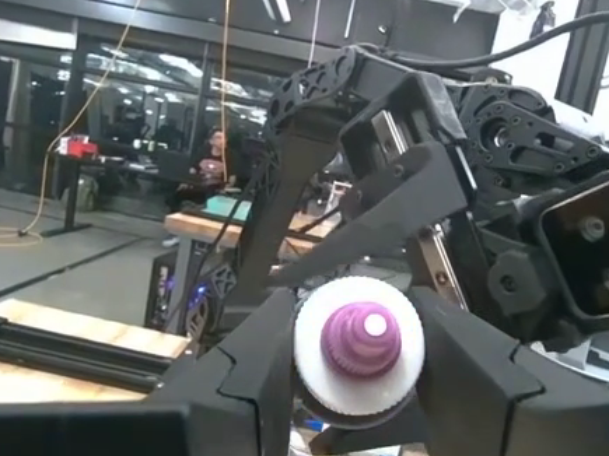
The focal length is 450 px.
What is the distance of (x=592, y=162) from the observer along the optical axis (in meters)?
0.20

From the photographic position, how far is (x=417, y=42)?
4407 millimetres

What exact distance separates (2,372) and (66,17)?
4875mm

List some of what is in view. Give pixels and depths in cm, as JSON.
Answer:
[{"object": "purple nozzle", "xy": [364, 340], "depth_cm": 8.3}]

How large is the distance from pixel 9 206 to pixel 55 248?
3.796ft

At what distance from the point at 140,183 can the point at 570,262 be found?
16.089 feet

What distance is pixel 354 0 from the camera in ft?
14.40

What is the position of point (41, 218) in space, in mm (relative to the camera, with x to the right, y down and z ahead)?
(-2657, -91, 4616)

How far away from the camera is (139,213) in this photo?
15.645 feet

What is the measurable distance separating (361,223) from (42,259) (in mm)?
4058

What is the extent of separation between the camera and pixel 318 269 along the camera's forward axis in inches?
5.69

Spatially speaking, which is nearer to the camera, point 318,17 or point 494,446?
point 494,446

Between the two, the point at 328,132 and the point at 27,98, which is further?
the point at 27,98

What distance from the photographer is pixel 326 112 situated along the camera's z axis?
1.432 feet

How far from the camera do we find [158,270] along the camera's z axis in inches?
100.69

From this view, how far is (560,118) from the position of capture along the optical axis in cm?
23.1

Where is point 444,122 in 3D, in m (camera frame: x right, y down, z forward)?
(0.053, -0.040, 0.171)

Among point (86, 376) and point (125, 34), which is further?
point (125, 34)
